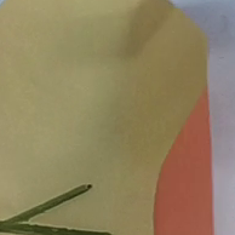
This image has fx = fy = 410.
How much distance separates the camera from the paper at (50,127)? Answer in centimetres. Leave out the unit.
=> 35.4
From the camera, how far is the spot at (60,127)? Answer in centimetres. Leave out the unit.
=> 34.7
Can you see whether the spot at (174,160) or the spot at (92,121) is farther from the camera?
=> spot at (92,121)
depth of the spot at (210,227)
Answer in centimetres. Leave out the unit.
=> 23.9
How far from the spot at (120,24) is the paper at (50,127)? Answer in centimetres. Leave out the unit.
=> 11.0
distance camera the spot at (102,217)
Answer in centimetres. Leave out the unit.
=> 28.4
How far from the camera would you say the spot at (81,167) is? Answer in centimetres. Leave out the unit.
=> 31.4
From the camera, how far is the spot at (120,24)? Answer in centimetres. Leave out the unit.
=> 36.5
